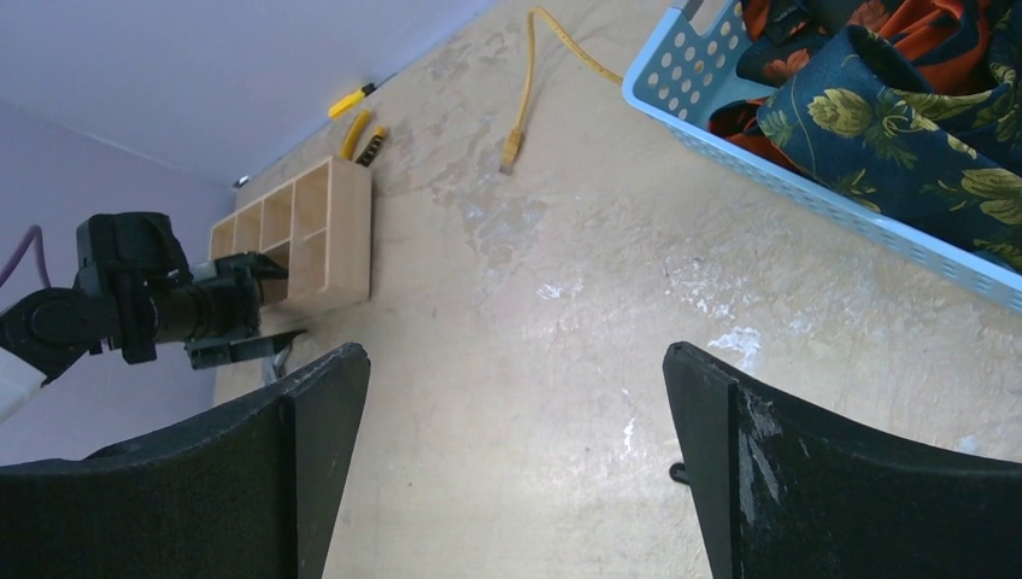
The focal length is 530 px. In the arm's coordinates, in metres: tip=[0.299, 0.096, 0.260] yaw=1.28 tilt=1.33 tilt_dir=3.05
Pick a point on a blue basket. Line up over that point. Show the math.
Blue basket: pixel (682, 83)
Going straight down, the gripper lands at: (761, 428)
Gap right in the image ≈ 0.001 m
Gap up in the image ≈ 0.226 m
Image right, in the arm's axes = (cos(yaw), sin(yaw)) = (cos(1.28), sin(1.28)) = (0.287, 0.958)
Image up, in the arm's axes = (-sin(yaw), cos(yaw)) = (-0.958, 0.287)
Move = gap right × image right + gap up × image up = 0.001 × (0.287, 0.958) + 0.226 × (-0.958, 0.287) = (-0.216, 0.066) m
Goal = tip + move = (0.299, 0.096) + (-0.216, 0.066) = (0.083, 0.162) m
Length of the move = √((-0.216)² + 0.066²) = 0.226 m
Lined up before the move (within 0.02 m)? 0.226 ≥ 0.02, so no
